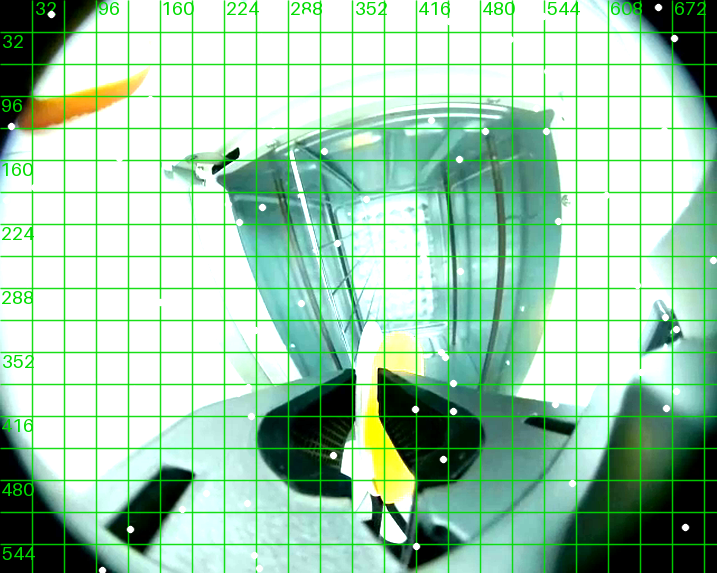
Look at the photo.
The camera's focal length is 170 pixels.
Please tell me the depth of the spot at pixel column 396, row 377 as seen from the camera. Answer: 8.3 centimeters
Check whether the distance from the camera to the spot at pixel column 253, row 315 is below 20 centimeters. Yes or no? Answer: Yes
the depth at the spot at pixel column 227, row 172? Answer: 8.3 centimeters
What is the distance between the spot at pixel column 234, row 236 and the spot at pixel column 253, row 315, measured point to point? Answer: 5.9 centimeters
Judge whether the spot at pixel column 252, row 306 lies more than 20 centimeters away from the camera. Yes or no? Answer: No
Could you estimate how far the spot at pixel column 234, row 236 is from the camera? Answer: 9.8 centimeters
